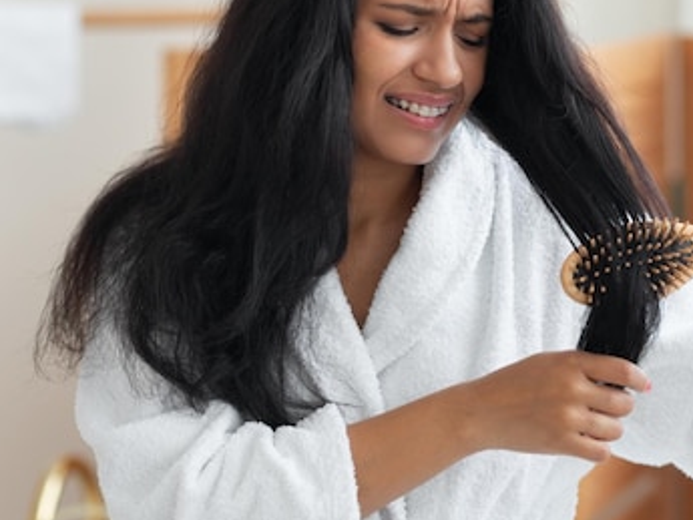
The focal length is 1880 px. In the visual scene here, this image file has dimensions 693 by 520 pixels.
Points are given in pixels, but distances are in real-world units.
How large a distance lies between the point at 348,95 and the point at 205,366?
8.6 inches

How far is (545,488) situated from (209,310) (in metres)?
0.29

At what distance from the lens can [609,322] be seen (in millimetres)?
1261

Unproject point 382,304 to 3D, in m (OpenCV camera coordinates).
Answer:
(0.03, 0.03, 1.41)

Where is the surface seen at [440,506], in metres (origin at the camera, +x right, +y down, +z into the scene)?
(0.07, 0.18, 1.39)

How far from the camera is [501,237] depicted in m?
1.44

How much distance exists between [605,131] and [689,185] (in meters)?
1.46

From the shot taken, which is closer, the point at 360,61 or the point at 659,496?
the point at 360,61

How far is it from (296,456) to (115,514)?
15 cm

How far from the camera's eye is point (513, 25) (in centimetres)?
138

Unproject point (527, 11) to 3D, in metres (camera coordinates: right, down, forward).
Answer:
(0.13, -0.18, 1.37)

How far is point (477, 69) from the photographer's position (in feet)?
4.47

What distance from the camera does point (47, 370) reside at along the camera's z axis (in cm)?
285

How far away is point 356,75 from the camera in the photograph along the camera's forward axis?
4.39 ft

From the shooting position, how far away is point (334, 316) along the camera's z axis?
4.58 feet

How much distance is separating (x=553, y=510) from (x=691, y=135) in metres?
1.46

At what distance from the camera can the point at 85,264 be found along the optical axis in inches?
56.3

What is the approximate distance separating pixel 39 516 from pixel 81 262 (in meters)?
0.92

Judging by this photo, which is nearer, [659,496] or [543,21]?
[543,21]

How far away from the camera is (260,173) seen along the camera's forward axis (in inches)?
53.6

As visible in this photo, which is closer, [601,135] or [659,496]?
[601,135]
